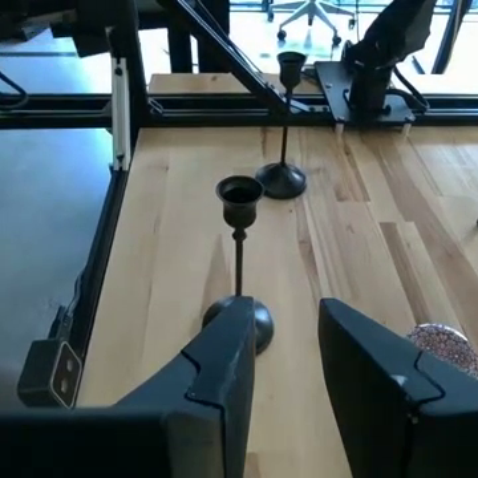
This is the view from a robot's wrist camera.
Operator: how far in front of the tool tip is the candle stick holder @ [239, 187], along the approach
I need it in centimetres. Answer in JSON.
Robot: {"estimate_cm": 19.9}
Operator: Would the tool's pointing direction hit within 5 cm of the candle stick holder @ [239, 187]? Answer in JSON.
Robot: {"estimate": true}
